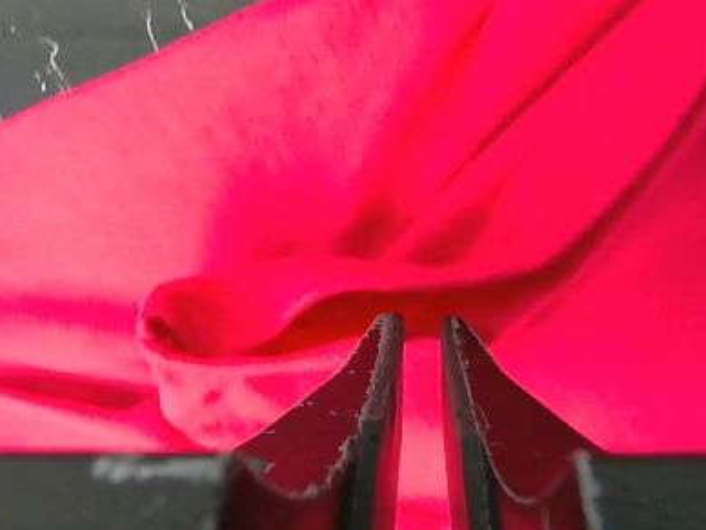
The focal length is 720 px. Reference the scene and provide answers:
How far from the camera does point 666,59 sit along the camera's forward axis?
0.129 m

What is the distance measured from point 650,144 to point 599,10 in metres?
0.028

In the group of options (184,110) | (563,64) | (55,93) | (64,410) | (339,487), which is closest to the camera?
(339,487)

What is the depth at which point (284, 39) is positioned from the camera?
6.79 inches

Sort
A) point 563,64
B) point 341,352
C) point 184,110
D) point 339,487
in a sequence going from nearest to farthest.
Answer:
point 339,487
point 563,64
point 341,352
point 184,110

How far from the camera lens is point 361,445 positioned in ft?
0.280

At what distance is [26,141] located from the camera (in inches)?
9.10

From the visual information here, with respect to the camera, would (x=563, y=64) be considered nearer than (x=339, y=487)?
No

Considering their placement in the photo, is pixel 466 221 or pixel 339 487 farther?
pixel 466 221

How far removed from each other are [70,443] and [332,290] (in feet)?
0.449

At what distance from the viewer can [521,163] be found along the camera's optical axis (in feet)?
0.484

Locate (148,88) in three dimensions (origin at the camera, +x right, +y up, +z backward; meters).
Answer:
(-0.055, 0.048, -0.199)

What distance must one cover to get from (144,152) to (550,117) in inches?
4.65

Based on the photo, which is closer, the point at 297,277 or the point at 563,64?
the point at 563,64

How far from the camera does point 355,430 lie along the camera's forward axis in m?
0.089

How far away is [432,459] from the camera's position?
0.180 metres

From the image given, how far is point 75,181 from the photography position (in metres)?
0.226

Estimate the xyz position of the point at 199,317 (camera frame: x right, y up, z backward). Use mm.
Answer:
(-39, -13, -188)

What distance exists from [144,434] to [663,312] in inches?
6.26

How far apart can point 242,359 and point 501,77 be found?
9.3cm

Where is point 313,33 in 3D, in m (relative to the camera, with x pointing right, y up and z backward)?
(-0.009, 0.054, -0.168)

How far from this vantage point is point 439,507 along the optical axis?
0.184m

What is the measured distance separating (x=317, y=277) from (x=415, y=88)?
4.9 cm
